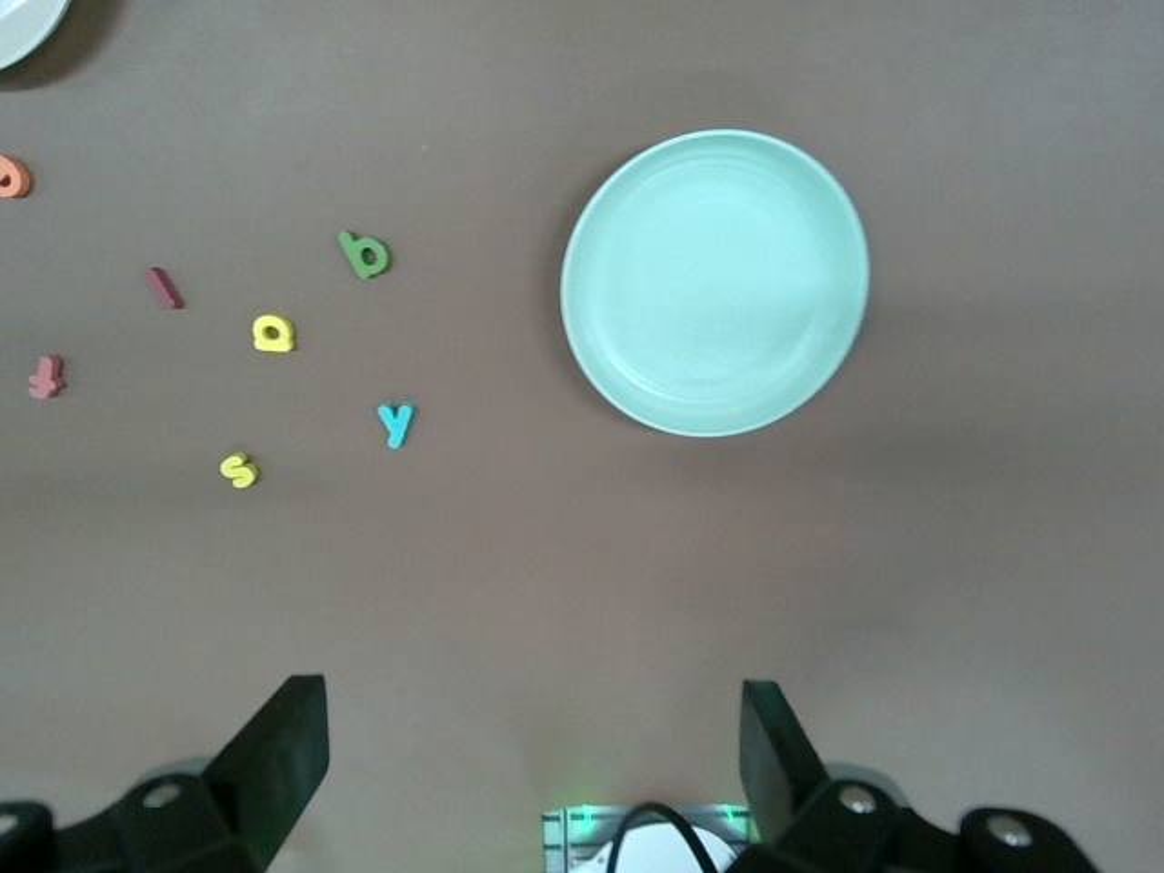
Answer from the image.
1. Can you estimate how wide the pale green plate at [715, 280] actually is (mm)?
198 millimeters wide.
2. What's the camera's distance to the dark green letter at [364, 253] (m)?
It's 0.468 meters away.
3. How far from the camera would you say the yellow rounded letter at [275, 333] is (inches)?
Depth: 19.2 inches.
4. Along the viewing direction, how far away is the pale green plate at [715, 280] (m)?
That's 0.476 meters.
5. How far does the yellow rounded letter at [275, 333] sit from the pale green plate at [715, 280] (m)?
Around 0.306 meters, point to point.
